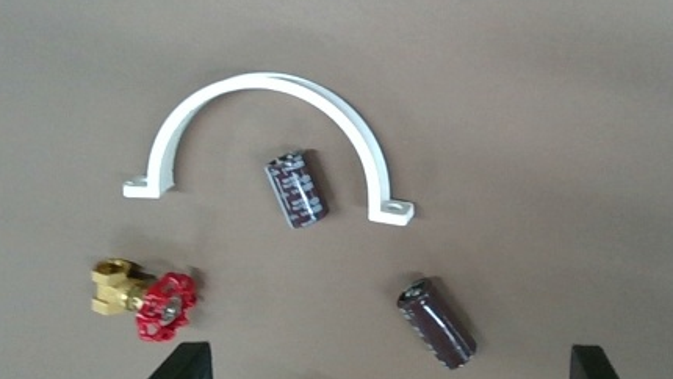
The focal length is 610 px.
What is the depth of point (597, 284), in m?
0.43
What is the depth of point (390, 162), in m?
0.42
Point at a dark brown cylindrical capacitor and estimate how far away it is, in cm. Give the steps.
Location: (421, 303)
Edge pixels: (410, 287), (464, 364)
Span in pixels = √((464 - 410)² + (364 - 287)²) = 94 px
Real span ≈ 6.6 cm
Distance = focal length · real span / span in pixels = 610 · 6.6 / 94 = 42.8 cm
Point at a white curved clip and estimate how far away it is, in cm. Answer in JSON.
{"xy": [384, 212], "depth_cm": 40.6}
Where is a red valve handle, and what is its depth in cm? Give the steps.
Location: (168, 299)
Edge pixels: (152, 340), (180, 274)
Span in pixels = √((180 - 152)² + (340 - 274)²) = 72 px
Real span ≈ 4.9 cm
Distance = focal length · real span / span in pixels = 610 · 4.9 / 72 = 41.5 cm
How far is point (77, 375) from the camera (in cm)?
49.2
